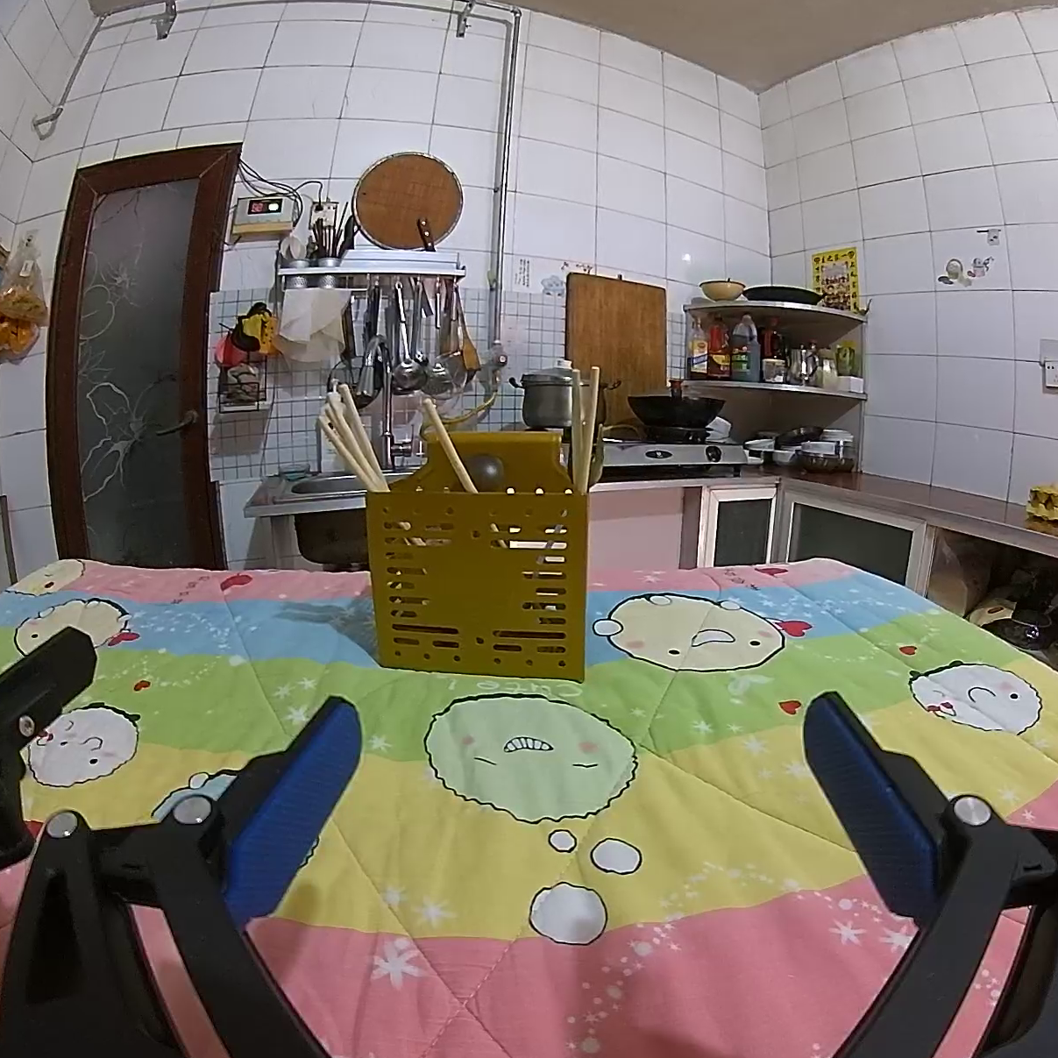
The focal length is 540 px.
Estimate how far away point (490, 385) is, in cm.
172.6
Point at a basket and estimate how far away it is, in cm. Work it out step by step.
Location: (478, 578)
Opposite edges: (369, 553), (587, 557)
Size in pixels = sqrt((587 - 369)^2 + (557 - 553)^2) = 218 px
Real size: about 15.2 cm
Depth = focal length * real size / size in pixels = 540 * 15.2 / 218 = 37.7 cm
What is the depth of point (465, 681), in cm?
35.6
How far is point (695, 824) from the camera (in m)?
0.221
